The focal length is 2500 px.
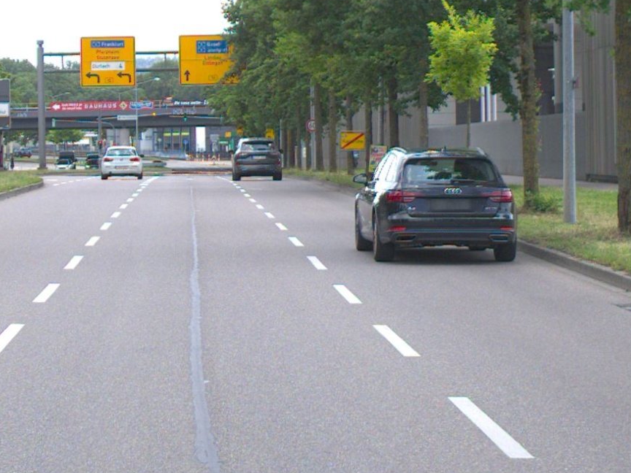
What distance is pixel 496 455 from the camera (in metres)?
12.3

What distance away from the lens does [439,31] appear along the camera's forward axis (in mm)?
63317

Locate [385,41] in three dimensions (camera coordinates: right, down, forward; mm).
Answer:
(2005, -5493, 70931)

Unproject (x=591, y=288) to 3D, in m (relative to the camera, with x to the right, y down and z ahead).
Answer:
(2.81, 0.53, 25.67)

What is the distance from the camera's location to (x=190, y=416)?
14.0 metres

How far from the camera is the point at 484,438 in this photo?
513 inches

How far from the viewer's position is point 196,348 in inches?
723

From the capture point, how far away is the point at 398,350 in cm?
1834

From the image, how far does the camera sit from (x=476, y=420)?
45.2 ft

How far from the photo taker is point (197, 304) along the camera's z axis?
75.9 feet

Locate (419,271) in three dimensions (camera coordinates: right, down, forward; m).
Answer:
(1.19, 0.40, 28.83)

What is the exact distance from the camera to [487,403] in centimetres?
1477
